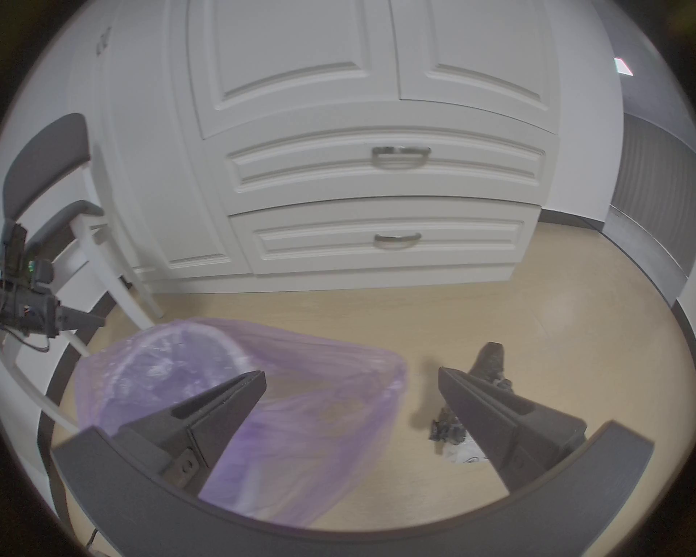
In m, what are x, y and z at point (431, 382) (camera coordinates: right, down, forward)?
(0.164, 0.201, 0.319)

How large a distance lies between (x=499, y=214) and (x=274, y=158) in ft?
1.681

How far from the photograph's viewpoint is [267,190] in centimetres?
35.2

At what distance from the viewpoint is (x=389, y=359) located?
36.9cm

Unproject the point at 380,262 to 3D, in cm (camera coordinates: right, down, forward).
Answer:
(8.1, -4.3, 46.9)

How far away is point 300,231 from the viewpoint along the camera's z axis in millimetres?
427

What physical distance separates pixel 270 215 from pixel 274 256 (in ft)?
0.382

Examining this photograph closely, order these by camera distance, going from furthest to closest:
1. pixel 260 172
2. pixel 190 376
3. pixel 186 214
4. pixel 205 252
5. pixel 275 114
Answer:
pixel 205 252
pixel 186 214
pixel 260 172
pixel 275 114
pixel 190 376

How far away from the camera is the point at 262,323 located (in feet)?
1.561

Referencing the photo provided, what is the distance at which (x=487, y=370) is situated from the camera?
18.0 cm

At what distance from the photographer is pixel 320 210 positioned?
38.8cm

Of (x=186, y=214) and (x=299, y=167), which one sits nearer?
(x=299, y=167)

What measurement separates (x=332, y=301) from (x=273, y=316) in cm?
17.1

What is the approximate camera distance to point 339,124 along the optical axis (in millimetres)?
274

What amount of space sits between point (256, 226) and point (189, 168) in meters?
0.219

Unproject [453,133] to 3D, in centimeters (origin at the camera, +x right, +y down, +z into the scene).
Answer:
(19.6, -27.0, 26.6)

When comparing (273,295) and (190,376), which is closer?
(190,376)

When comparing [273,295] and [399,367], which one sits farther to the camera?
[273,295]

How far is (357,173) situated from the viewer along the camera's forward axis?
0.331m

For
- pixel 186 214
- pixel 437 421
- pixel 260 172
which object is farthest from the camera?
pixel 186 214

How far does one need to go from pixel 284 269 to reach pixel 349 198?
25.9 cm

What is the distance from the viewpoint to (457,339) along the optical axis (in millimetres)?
381

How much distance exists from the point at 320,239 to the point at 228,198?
0.237 metres
